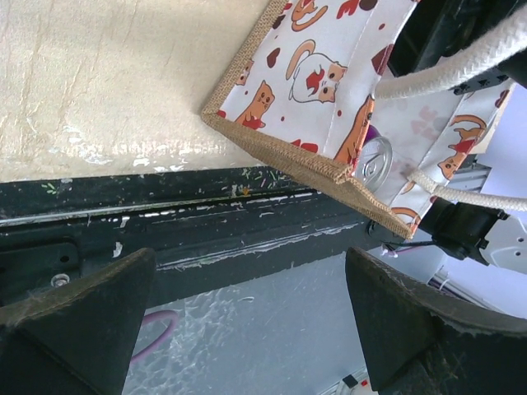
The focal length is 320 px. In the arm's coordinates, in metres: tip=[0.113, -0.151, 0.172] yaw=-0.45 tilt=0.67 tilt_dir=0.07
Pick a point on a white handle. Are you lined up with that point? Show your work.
White handle: pixel (506, 40)
Where the gripper would land, going straight down: (144, 150)
Gap right in the image ≈ 0.075 m
Gap up in the image ≈ 0.089 m
Image right, in the arm's axes = (cos(yaw), sin(yaw)) = (cos(-0.45), sin(-0.45)) = (0.900, -0.435)
Image up, in the arm's axes = (-sin(yaw), cos(yaw)) = (0.435, 0.900)
Move = gap right · image right + gap up · image up = 0.075 · (0.900, -0.435) + 0.089 · (0.435, 0.900) = (0.106, 0.047) m
New position = tip + move = (0.113, -0.151) + (0.106, 0.047) = (0.219, -0.104) m
Distance to move = √(0.106² + 0.047²) = 0.116 m
Lined up (within 0.02 m)? 0.116 ≥ 0.02, so no
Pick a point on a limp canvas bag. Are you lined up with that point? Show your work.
Limp canvas bag: pixel (297, 95)
Where the gripper would land, going straight down: (144, 150)
Gap right in the image ≈ 0.078 m
Gap up in the image ≈ 0.052 m
Image right, in the arm's axes = (cos(yaw), sin(yaw)) = (cos(-0.45), sin(-0.45)) = (0.900, -0.435)
Image up, in the arm's axes = (-sin(yaw), cos(yaw)) = (0.435, 0.900)
Move = gap right · image right + gap up · image up = 0.078 · (0.900, -0.435) + 0.052 · (0.435, 0.900) = (0.093, 0.013) m
New position = tip + move = (0.113, -0.151) + (0.093, 0.013) = (0.206, -0.138) m
Distance to move = √(0.093² + 0.013²) = 0.094 m
Lined up (within 0.02 m)? 0.094 ≥ 0.02, so no
